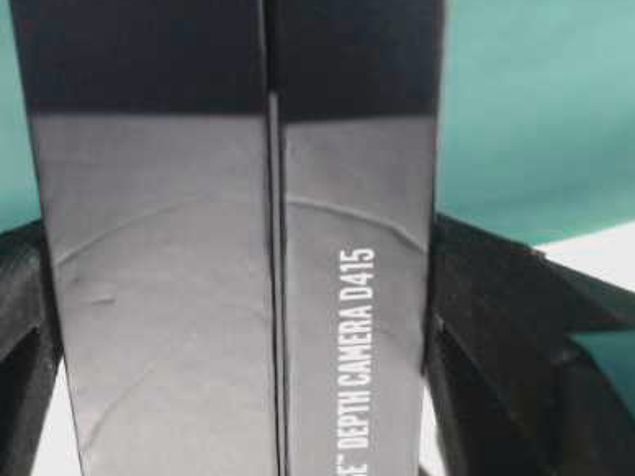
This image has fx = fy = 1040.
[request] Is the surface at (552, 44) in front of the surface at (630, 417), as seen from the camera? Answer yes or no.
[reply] no
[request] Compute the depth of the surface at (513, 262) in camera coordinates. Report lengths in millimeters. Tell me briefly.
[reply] 131 mm from the camera.
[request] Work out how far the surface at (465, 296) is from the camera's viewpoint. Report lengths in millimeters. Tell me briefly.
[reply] 133 mm or so.
